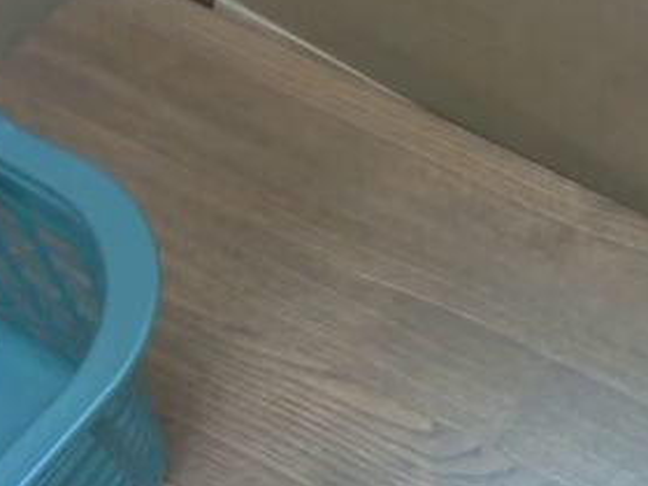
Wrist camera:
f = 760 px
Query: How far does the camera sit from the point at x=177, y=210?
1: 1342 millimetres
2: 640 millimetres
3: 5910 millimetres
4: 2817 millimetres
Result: 2
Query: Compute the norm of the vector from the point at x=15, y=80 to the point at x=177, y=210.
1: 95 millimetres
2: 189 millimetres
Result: 2
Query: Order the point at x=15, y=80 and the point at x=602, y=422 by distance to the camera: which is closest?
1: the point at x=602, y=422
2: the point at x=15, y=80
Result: 1
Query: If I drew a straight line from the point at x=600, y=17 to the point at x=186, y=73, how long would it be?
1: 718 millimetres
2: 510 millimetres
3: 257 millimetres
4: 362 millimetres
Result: 4
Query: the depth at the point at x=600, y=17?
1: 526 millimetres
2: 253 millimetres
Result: 1
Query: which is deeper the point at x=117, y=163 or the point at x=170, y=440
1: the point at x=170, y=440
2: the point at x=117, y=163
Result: 2
